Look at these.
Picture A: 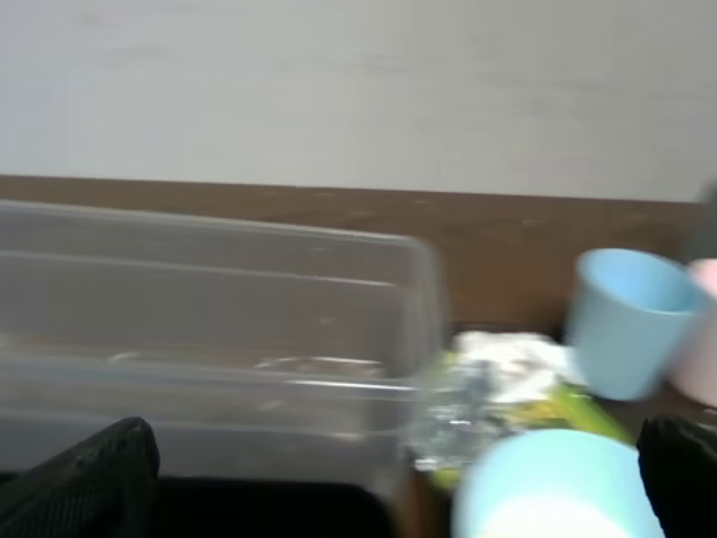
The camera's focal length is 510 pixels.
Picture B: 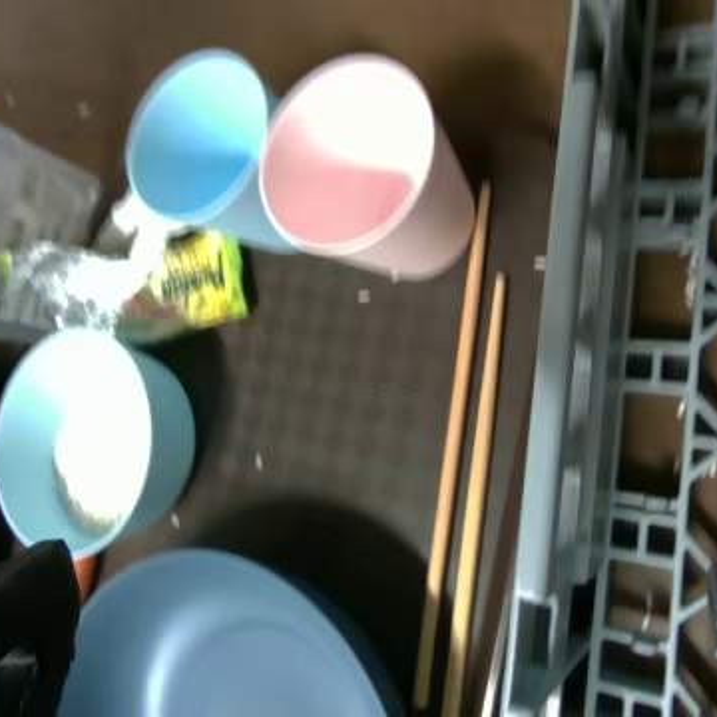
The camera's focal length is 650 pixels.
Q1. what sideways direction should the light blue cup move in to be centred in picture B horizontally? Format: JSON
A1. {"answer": "right"}

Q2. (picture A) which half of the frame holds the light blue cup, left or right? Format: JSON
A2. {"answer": "right"}

